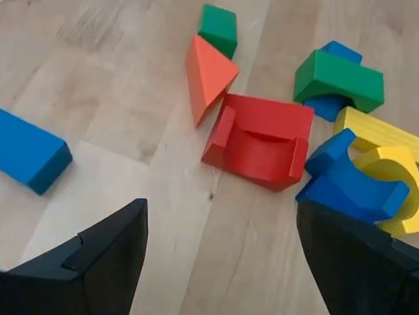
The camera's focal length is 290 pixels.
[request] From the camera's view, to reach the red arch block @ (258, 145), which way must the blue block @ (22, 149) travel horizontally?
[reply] right
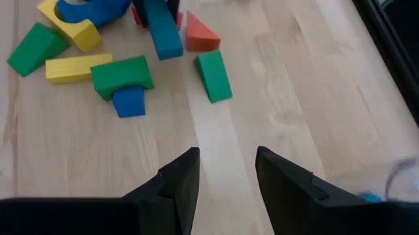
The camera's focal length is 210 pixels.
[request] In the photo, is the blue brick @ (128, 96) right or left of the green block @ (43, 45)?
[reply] right
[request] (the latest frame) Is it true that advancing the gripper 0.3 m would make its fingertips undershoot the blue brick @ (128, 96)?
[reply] nope
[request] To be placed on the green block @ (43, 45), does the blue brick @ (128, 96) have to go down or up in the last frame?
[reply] up
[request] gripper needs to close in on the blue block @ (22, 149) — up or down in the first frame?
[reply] up
